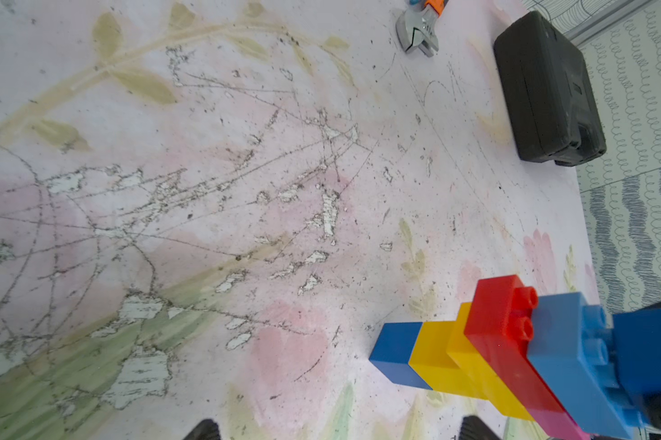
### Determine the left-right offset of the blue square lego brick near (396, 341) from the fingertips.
It's 4.0 cm right.

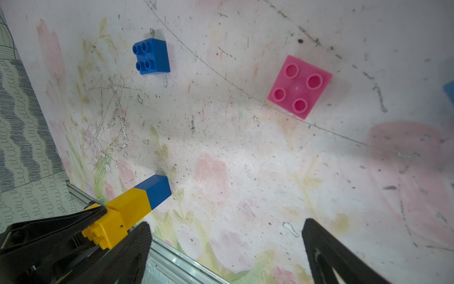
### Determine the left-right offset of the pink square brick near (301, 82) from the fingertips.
It's 5.2 cm right.

